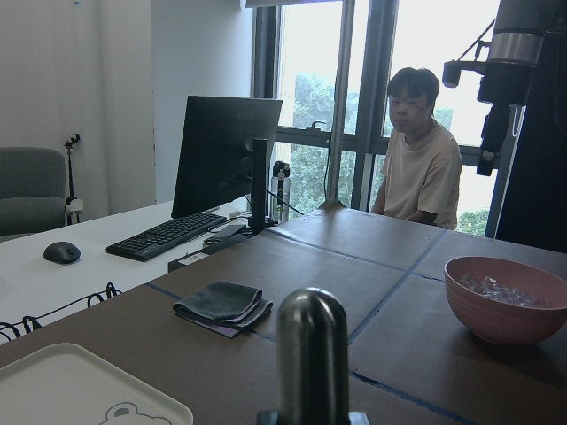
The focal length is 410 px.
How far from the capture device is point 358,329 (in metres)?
0.685

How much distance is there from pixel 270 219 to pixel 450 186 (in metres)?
0.948

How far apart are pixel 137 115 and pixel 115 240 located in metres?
1.312

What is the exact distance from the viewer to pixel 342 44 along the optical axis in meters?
1.271

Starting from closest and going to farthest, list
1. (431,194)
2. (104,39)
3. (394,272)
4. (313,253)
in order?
1. (394,272)
2. (313,253)
3. (431,194)
4. (104,39)

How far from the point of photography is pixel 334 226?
1.219 metres

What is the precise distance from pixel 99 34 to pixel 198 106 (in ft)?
5.864

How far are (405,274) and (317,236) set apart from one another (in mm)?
287

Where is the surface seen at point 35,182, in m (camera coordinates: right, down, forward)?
(-1.296, -0.168, 2.148)

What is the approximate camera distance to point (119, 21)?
2.292m

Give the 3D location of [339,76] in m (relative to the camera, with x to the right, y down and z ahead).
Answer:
(0.176, -0.437, 1.301)

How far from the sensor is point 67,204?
215.3cm

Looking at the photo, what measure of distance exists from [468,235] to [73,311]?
3.473 ft

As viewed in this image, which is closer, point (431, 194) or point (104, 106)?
point (431, 194)

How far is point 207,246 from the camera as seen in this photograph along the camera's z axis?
43.52 inches

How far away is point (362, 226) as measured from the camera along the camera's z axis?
1234 millimetres

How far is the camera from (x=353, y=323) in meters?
0.706

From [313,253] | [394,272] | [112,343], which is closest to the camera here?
[112,343]

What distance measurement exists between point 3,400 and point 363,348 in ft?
1.575

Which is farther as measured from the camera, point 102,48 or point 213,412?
point 102,48

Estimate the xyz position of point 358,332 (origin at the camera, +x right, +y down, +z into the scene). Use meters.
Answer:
(0.122, 0.194, 0.679)

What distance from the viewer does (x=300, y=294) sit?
0.123 m

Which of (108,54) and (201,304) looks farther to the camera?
(108,54)
